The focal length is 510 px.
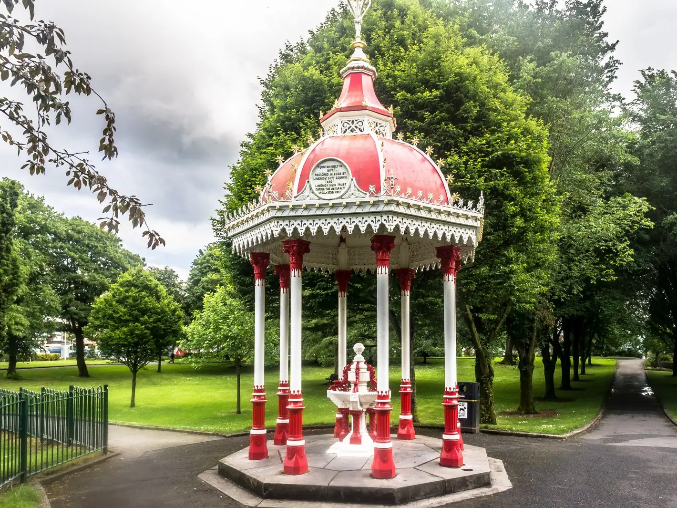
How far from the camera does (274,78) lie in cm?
2172

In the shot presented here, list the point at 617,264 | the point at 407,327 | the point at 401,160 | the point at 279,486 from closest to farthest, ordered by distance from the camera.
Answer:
1. the point at 279,486
2. the point at 401,160
3. the point at 407,327
4. the point at 617,264

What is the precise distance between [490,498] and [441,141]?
10946mm

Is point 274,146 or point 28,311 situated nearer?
point 274,146

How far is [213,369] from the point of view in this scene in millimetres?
51447

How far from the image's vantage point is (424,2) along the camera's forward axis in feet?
66.7

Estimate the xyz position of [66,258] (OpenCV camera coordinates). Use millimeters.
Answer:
(-22791, 356, 43178)

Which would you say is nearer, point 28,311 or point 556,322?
point 556,322

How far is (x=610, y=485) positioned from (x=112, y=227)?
938 centimetres

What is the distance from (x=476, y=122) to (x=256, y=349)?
34.5 feet

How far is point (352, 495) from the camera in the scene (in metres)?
8.07

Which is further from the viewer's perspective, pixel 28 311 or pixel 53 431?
pixel 28 311

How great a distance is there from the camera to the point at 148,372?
154ft

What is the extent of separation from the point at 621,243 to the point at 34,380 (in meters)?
38.8

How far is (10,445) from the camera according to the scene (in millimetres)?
10760

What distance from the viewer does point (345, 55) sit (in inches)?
702

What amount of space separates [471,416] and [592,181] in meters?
13.3

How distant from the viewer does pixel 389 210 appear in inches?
355

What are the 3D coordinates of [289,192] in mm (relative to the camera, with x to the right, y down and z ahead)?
(-930, -1162, 9666)

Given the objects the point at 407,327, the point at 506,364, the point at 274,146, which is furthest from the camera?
the point at 506,364

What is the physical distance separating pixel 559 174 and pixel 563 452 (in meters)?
13.1

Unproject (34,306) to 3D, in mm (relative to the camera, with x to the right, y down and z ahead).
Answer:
(-21908, 3772, 37044)

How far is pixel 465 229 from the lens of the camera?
400 inches
